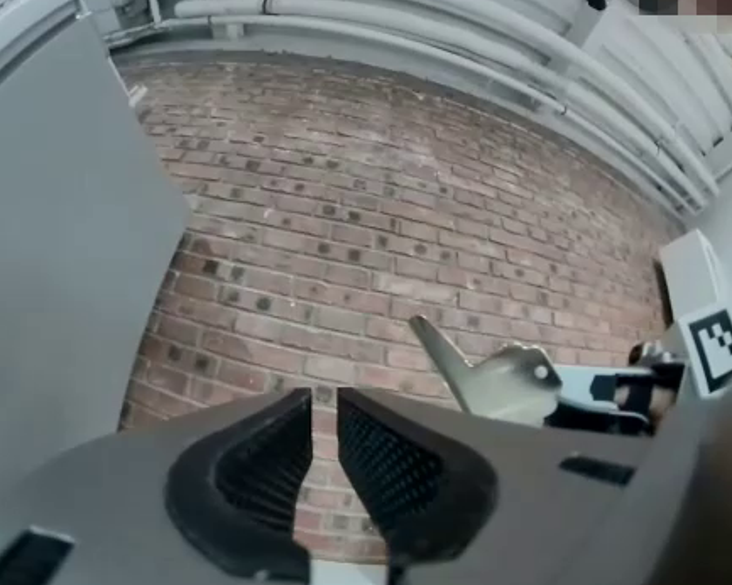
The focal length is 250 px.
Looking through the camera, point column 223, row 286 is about 56.3 cm away.
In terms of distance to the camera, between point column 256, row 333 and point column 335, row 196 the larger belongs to point column 335, row 196.
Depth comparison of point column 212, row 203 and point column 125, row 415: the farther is point column 212, row 203.
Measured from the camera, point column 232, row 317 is 55.1 cm away.
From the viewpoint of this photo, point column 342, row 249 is 65.8 cm away.
